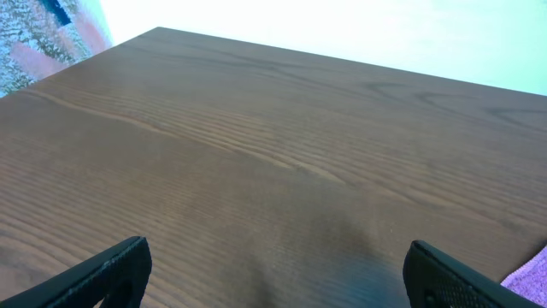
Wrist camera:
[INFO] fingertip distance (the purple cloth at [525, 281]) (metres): 0.27
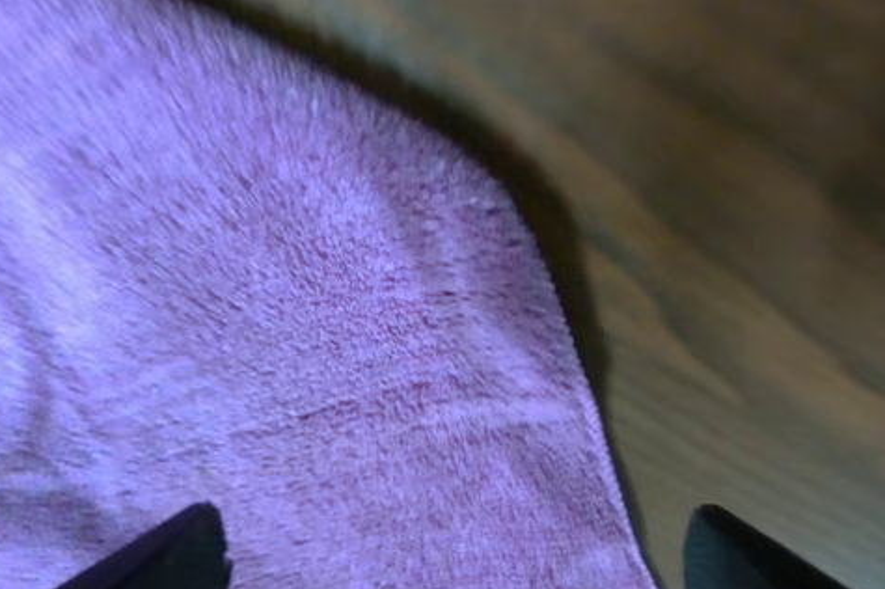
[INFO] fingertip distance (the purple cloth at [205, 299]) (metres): 0.10
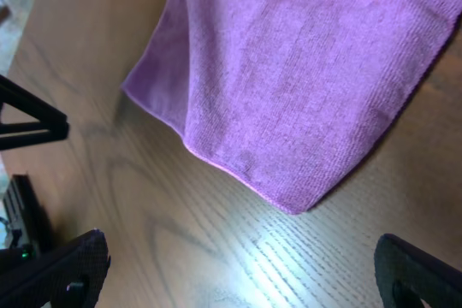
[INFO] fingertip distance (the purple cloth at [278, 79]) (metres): 0.16
